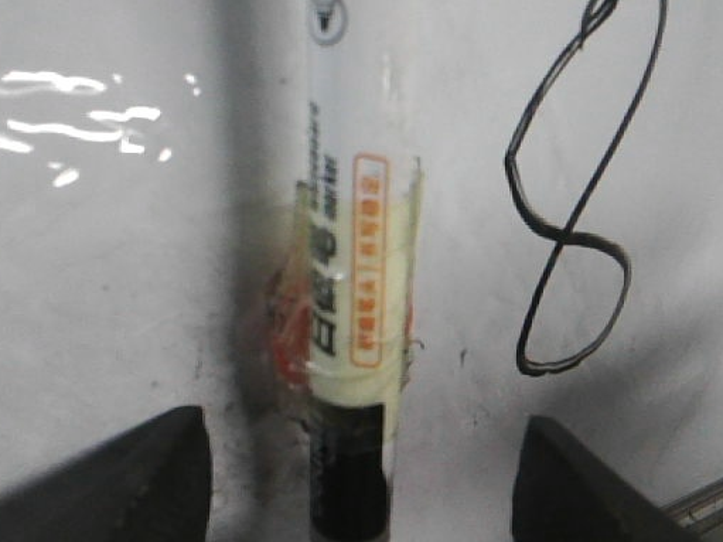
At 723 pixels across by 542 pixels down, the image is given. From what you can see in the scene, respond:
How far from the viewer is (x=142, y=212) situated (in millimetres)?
109

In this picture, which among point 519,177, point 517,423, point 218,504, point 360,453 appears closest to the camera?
point 360,453

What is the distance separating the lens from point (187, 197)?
11.3cm

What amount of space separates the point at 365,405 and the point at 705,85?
141mm

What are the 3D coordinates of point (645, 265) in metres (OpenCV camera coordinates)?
(0.083, -0.002, 0.204)

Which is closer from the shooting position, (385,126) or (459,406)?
(385,126)

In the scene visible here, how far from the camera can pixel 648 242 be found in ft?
0.659

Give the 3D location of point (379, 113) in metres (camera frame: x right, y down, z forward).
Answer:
(0.003, -0.022, 0.098)

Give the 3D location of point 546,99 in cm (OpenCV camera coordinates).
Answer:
(4.1, -3.8, 15.6)

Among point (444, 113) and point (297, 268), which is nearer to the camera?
point (297, 268)

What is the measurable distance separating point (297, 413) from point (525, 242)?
6.9 centimetres

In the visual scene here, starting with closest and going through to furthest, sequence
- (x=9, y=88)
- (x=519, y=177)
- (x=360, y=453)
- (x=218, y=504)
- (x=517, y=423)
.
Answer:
(x=9, y=88) < (x=360, y=453) < (x=218, y=504) < (x=519, y=177) < (x=517, y=423)

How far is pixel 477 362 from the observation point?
17.2 centimetres

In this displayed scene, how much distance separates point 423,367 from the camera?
0.529ft

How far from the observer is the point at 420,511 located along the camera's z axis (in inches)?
7.04

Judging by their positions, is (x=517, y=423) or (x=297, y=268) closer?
(x=297, y=268)

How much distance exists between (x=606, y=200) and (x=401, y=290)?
0.304 feet

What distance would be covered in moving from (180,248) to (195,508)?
0.041 metres

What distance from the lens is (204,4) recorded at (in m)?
0.104

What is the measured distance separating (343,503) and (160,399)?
0.120 feet

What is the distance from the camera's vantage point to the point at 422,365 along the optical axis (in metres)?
0.161

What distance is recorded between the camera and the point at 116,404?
0.118 m

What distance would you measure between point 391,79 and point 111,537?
0.068 m
